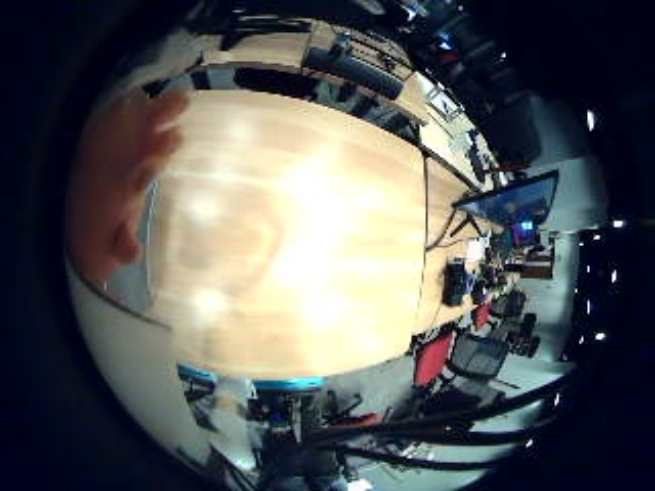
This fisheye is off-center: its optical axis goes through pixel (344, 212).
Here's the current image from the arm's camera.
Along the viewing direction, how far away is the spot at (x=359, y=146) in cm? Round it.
~40 cm
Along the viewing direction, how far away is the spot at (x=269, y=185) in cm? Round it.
~31 cm
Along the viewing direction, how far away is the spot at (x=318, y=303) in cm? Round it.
~32 cm
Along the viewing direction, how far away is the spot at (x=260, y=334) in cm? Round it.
~27 cm
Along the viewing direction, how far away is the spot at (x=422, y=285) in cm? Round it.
~51 cm
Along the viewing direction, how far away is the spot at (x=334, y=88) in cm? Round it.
~123 cm
